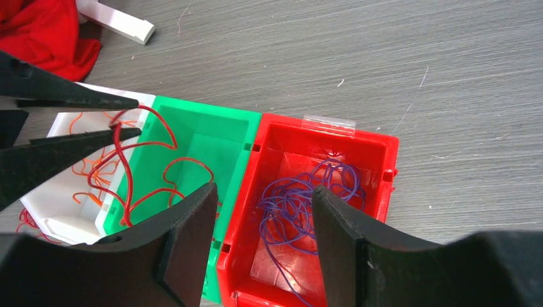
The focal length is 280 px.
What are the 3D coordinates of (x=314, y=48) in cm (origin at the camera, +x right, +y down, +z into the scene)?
(5.9, -14.0, 35.6)

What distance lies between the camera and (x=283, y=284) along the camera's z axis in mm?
279

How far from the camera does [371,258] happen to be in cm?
6.5

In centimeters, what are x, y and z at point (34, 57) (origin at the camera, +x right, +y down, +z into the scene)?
(-38.6, -16.5, 45.1)

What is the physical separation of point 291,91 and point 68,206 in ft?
1.023

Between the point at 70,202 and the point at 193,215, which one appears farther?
the point at 70,202

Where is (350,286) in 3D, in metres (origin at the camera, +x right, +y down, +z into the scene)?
(0.024, 0.038, 0.081)

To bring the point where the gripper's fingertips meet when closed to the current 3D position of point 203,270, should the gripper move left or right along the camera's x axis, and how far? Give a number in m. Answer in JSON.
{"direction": "left", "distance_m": 0.025}

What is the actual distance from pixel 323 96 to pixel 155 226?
28.3 centimetres

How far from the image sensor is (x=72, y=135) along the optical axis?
0.141 metres

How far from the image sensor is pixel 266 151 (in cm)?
25.6

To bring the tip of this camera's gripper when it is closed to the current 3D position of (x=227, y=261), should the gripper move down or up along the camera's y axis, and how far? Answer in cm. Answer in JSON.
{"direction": "down", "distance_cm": 6.7}

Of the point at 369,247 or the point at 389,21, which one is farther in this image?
the point at 389,21

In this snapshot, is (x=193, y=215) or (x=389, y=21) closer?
(x=193, y=215)

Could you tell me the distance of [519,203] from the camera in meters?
0.257

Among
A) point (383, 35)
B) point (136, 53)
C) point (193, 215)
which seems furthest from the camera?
point (136, 53)

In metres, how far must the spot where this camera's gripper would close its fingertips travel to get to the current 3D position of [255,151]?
0.103

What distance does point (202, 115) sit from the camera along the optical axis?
0.925ft

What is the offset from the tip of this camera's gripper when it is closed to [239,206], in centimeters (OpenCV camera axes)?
(-2.1, 2.4, 8.5)

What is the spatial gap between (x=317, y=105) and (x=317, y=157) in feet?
0.225

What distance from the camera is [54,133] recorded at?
308 mm

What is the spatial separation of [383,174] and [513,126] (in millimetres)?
174

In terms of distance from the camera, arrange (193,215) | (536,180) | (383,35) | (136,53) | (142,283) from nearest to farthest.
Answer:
(142,283) < (193,215) < (536,180) < (383,35) < (136,53)

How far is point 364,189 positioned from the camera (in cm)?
26.8

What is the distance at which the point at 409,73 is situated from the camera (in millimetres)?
318

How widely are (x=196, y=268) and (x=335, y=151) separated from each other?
0.192 m

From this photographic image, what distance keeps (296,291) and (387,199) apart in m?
0.131
